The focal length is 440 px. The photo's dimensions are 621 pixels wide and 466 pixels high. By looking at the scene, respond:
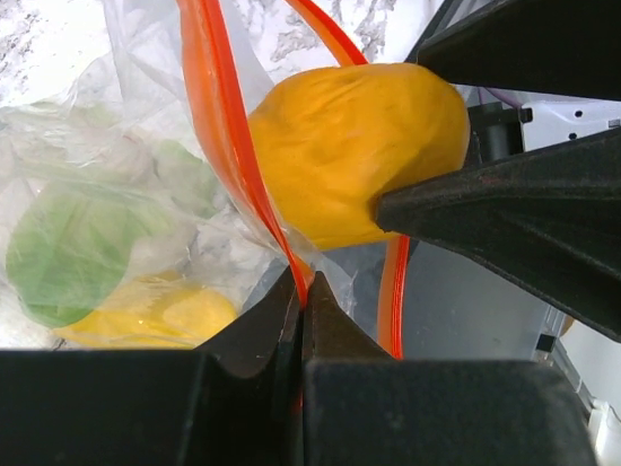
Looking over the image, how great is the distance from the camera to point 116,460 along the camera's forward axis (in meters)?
0.03

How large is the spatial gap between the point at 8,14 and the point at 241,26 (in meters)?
0.16

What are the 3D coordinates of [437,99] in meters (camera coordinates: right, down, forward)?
(0.039, -0.041, 0.135)

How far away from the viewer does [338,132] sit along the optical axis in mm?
127

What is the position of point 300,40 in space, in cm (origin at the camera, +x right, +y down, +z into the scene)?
(-0.9, -17.9, 40.7)

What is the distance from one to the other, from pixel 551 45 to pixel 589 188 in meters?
0.08

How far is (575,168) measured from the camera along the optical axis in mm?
88

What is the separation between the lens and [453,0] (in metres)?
0.56

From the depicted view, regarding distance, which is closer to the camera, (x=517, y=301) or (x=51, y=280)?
(x=51, y=280)

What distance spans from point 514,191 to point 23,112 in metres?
0.29

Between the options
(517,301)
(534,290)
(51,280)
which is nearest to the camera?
(534,290)

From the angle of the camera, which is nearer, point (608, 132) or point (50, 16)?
point (608, 132)

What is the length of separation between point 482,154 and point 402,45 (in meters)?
0.19

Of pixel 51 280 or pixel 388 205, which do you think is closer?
pixel 388 205

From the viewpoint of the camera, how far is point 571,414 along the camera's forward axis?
3.0cm

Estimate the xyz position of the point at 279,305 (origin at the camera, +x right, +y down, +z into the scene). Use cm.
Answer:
(-0.7, 1.7, 10.7)

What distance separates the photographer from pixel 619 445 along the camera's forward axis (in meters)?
0.79

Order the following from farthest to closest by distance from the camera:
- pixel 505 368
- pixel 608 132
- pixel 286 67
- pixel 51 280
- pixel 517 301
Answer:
pixel 517 301 > pixel 286 67 > pixel 51 280 > pixel 608 132 > pixel 505 368

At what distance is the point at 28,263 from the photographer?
8.82 inches

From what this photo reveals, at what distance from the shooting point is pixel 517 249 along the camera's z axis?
0.388 feet

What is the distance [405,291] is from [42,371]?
50.3cm

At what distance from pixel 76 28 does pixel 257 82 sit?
0.14 metres

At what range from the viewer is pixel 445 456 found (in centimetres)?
2.9
